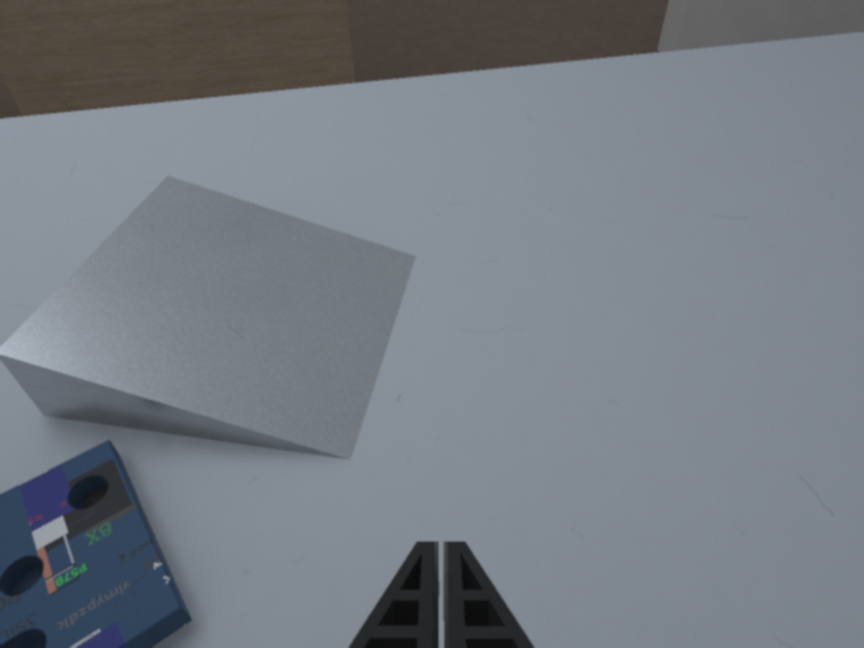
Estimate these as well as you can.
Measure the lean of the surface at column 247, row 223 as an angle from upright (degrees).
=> 74 degrees
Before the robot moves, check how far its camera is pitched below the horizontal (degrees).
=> 44 degrees
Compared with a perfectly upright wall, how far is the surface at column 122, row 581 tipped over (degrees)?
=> 90 degrees
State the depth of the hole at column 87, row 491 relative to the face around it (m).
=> 0.008 m
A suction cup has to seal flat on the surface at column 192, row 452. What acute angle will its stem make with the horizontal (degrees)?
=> 90 degrees
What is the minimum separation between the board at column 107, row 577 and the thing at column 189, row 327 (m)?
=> 0.011 m
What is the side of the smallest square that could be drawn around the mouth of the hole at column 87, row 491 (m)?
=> 0.013 m
